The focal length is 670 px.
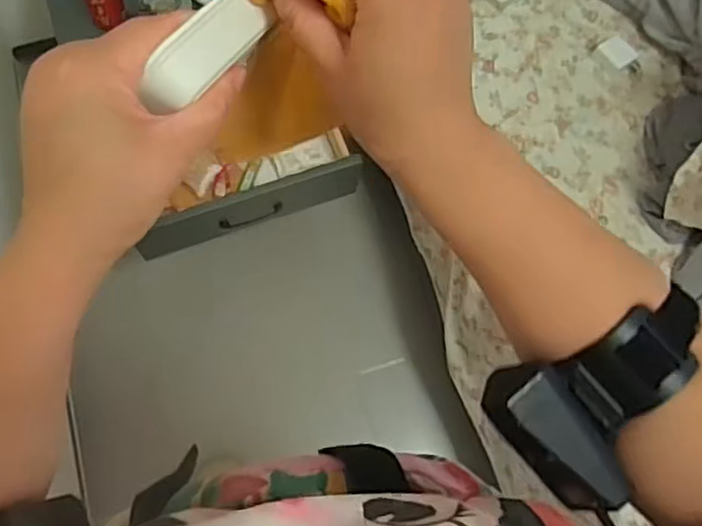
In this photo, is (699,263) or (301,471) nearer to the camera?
(301,471)

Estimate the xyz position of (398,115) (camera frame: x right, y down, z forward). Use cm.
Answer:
(2.1, -6.9, 30.6)

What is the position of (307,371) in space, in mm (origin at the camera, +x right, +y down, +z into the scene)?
(-100, 229, 1500)

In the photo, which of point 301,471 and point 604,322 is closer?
point 604,322

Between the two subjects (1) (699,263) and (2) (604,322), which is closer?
(2) (604,322)

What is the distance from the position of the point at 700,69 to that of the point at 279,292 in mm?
906

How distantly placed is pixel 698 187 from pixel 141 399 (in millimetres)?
1136

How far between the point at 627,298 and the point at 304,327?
1.207m

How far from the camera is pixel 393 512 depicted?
0.962ft

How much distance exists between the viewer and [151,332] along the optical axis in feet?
4.841

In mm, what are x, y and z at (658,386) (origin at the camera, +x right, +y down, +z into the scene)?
(131, 51, 312)

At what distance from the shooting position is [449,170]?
0.311 m

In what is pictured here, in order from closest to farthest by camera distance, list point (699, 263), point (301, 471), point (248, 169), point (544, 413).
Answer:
point (544, 413), point (301, 471), point (699, 263), point (248, 169)

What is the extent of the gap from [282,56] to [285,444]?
1252 mm

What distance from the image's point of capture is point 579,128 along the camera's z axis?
3.595ft

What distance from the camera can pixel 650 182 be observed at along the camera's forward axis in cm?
104.6

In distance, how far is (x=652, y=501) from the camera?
0.324m

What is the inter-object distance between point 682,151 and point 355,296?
69.4 cm

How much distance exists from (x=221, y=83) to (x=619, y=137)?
36.11 inches

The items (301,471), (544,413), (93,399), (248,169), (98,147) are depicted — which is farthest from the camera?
(93,399)

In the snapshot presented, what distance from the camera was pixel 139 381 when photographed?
1470 millimetres

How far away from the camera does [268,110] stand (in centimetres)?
36.8

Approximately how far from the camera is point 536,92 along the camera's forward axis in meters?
1.083
